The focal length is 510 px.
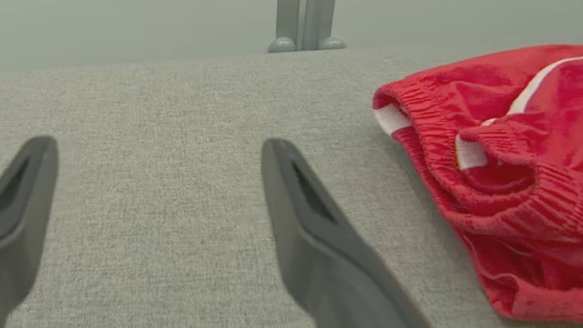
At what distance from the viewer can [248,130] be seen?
0.319 meters

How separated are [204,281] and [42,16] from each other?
1.886ft

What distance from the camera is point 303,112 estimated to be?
34.0cm

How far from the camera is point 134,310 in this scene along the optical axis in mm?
209

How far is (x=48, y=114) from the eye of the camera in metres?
0.323

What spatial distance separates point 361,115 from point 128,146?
0.147 metres

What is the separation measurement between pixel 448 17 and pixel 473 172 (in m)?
0.576

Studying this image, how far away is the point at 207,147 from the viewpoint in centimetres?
30.1

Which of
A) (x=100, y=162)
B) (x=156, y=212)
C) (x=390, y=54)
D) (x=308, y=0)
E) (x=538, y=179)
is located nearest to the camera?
(x=538, y=179)

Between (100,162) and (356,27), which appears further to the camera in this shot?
(356,27)

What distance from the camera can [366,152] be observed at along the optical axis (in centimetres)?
30.7

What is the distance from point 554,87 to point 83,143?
0.249 metres

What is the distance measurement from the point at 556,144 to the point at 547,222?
0.061 meters

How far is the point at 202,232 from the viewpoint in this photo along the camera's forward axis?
246 mm

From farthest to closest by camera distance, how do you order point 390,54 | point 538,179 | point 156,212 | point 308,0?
point 308,0
point 390,54
point 156,212
point 538,179

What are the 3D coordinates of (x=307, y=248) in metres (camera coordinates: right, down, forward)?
(0.002, 0.014, 0.087)

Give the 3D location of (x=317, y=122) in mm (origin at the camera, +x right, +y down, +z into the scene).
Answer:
(15, -26, 330)

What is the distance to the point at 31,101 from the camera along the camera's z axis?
339 mm

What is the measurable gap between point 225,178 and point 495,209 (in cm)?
12.2

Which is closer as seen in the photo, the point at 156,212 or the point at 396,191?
the point at 156,212

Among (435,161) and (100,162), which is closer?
(435,161)

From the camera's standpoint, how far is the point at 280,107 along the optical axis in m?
0.343

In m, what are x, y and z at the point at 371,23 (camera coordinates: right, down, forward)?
(0.109, -0.199, 0.763)
